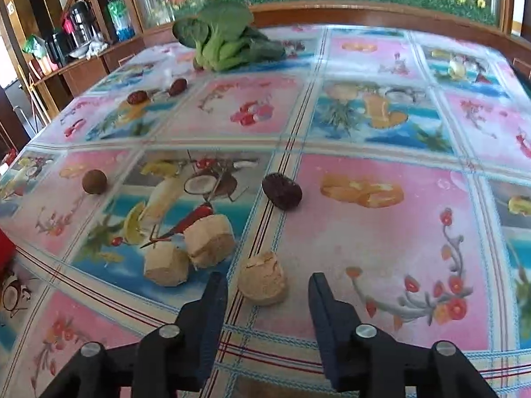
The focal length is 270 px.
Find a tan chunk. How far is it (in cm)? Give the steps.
Pixel: (262, 278)
Edges: (250, 257), (272, 304)
Size in pixels = √((272 − 250)² + (304 − 257)²) = 52 px
Physical size ≈ 2.4 cm
Distance from the camera = focal length × physical size / size in pixels = 270 × 2.4 / 52 = 12.5 cm
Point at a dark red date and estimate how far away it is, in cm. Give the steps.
Pixel: (281, 191)
Edges: (262, 180), (300, 202)
Size in pixels = √((300 − 262)² + (202 − 180)²) = 44 px
Physical size ≈ 2.6 cm
Distance from the camera = focal length × physical size / size in pixels = 270 × 2.6 / 44 = 16.0 cm
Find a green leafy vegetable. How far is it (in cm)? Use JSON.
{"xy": [222, 35], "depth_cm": 30.3}
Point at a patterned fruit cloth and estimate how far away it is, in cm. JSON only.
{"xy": [382, 121], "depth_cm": 21.3}
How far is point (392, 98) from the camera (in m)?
0.237
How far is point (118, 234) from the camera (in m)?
0.171
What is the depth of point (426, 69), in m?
0.287
